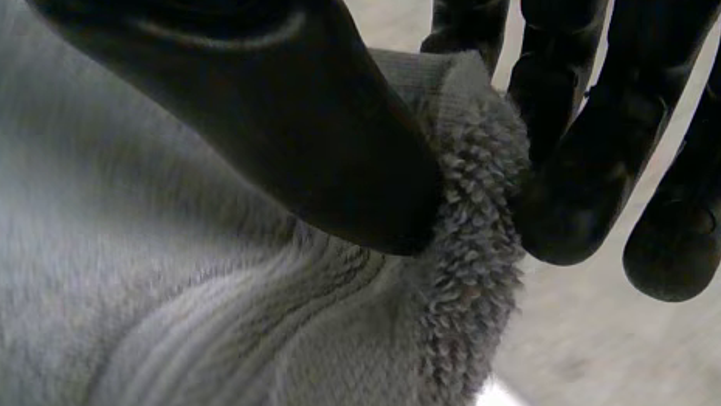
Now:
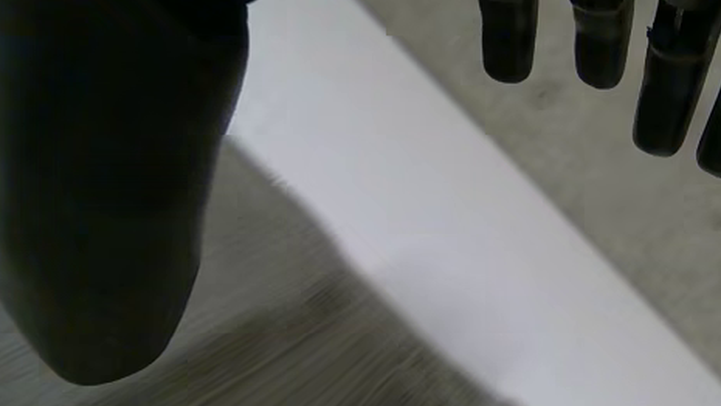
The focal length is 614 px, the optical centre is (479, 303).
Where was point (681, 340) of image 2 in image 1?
out of view
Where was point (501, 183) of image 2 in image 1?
out of view
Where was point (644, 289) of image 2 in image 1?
out of view
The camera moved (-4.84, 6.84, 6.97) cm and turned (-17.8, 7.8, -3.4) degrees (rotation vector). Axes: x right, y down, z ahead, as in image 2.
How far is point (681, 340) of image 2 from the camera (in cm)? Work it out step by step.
Same point in image 1: out of view, so can't triangulate
Depth ≈ 60.8 cm
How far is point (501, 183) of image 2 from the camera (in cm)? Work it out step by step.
Same point in image 1: out of view, so can't triangulate
Depth ≈ 56.8 cm
